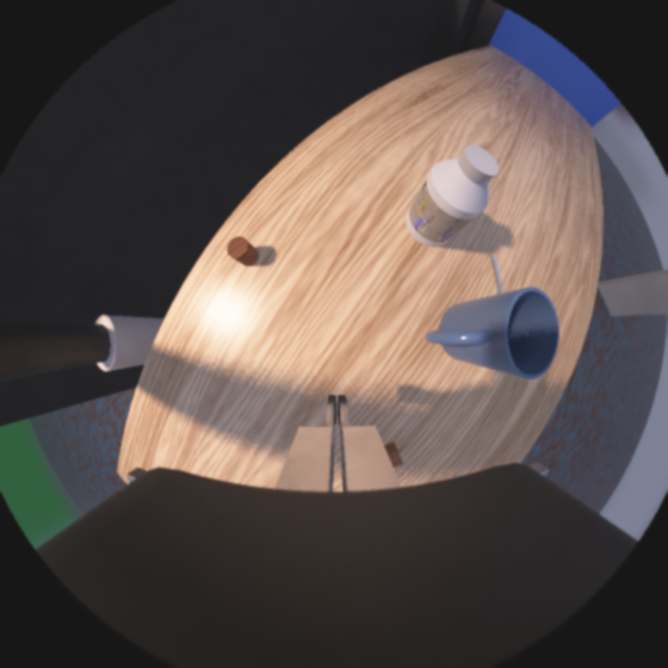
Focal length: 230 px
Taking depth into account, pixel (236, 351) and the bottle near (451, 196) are 26.1 cm apart.
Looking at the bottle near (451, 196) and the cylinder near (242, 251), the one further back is the cylinder.
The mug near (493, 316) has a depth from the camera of 13.8 cm.
